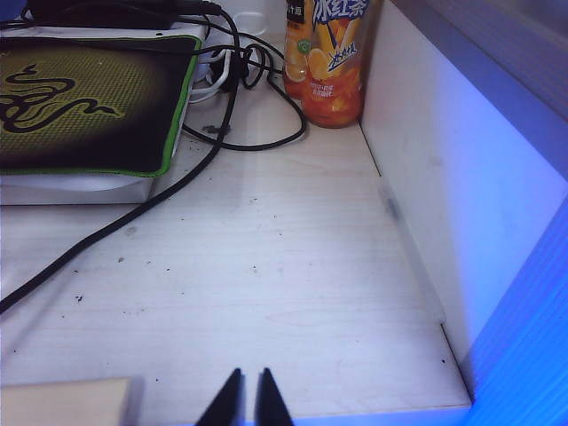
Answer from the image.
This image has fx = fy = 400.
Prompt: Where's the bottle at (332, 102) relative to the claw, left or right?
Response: right

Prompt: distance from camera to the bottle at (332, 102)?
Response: 424 millimeters

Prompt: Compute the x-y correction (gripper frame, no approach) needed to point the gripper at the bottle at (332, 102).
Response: right: 47 millimeters, then down: 42 millimeters

